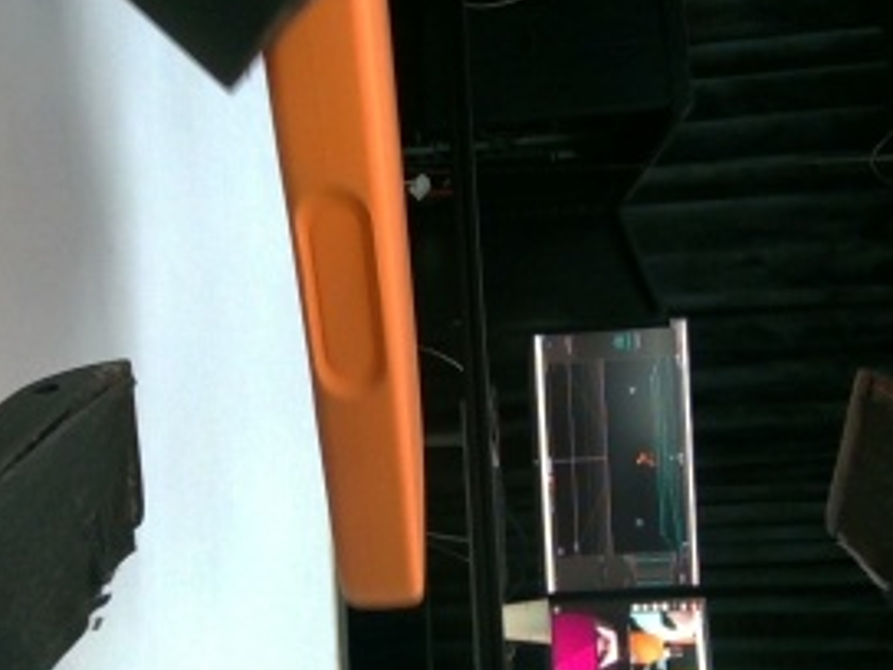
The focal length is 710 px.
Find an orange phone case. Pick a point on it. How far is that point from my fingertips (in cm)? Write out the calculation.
Where the fingertips would meet: at (470, 386), depth ≈ 11.2 cm
Orange phone case: at (329, 54), depth ≈ 7.7 cm
Forward = object depth − fingertip depth = 7.7 − 11.2 = -3.5 cm
Right of the fingertips ≈ -1.8 cm
Down from the fingertips ≈ -3.9 cm
Total distance = √(forward² + right² + down²) = √((-3.5)² + (-1.8)² + (-3.9)²) = 5.5 cm
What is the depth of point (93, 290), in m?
0.194
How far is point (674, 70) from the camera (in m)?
1.346
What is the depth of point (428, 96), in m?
1.315
